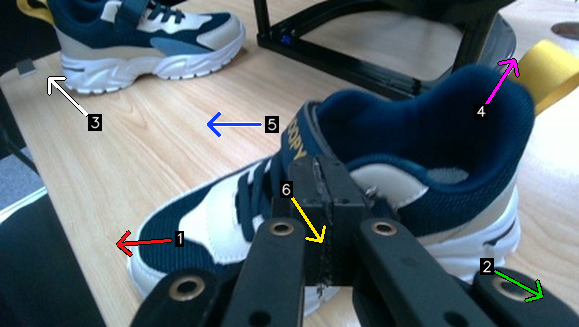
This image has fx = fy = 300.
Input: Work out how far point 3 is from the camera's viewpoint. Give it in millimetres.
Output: 398
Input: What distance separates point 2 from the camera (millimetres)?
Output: 53
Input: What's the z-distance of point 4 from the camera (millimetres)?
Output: 310
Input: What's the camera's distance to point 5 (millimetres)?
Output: 291
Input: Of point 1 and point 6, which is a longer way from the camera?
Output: point 1
